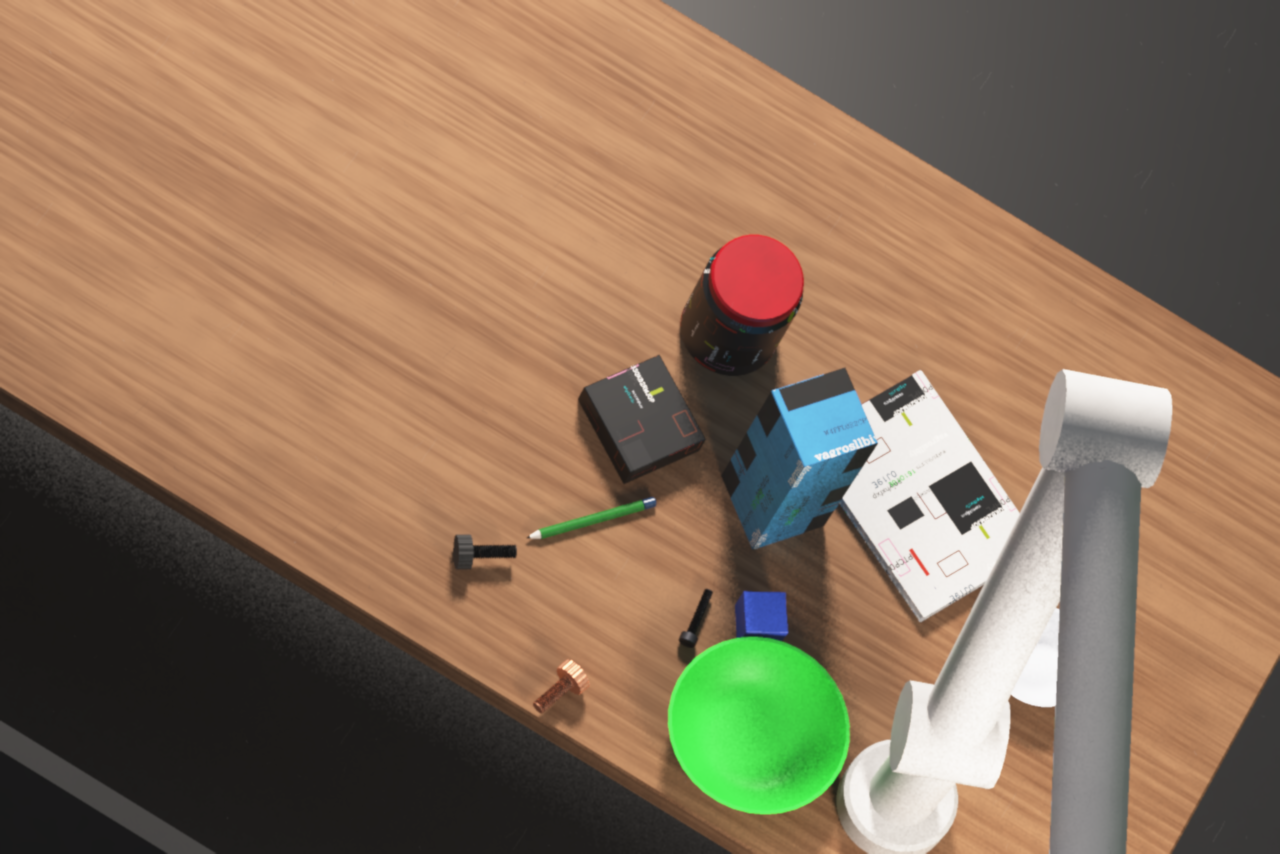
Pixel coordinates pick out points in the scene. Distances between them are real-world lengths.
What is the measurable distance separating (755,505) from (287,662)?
2.386 feet

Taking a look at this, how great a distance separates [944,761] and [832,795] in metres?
0.219

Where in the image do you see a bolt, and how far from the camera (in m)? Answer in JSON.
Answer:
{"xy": [566, 683], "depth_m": 4.486}

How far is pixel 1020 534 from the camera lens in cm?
409.8

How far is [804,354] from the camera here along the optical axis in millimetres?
4655

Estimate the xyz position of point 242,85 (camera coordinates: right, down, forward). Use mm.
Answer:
(-336, -288, 4643)

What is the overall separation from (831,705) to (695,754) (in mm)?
121

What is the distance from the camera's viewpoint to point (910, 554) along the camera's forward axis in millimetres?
4594

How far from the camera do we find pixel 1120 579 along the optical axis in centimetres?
397.3

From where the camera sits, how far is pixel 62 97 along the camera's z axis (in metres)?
4.607

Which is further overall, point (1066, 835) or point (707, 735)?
point (707, 735)

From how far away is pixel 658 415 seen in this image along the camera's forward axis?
15.015 ft

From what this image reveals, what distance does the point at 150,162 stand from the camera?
4.602 meters

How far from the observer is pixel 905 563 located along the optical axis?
4590 mm

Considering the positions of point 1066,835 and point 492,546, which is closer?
point 1066,835

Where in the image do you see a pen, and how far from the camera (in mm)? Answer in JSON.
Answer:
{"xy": [594, 518], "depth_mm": 4555}

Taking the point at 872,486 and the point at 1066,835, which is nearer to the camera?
the point at 1066,835

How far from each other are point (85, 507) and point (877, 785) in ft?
3.277

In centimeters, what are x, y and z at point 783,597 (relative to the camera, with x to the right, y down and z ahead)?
(11.8, 14.1, 453.3)
